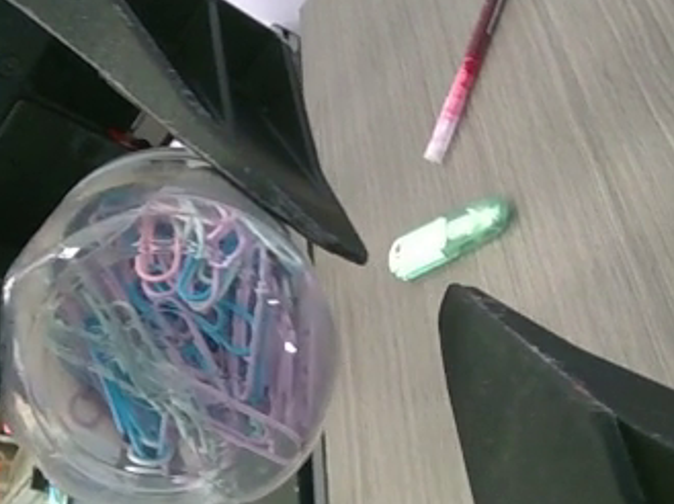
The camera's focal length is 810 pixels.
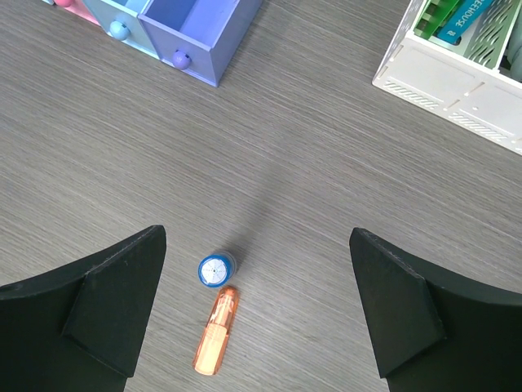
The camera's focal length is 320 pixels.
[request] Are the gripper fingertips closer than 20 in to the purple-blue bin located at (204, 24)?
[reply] Yes.
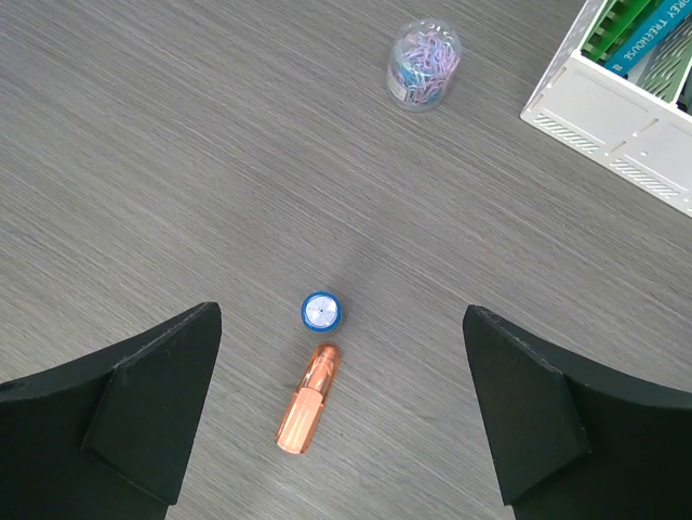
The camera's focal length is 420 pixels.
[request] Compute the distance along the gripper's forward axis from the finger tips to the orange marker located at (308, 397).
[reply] 1.8 in.
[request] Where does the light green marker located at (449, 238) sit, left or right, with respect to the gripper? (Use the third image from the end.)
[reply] Right.
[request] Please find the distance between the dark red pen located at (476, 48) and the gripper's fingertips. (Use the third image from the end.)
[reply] 14.6 in.
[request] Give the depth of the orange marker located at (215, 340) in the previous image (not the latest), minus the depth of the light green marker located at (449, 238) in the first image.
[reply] -4.6 in.
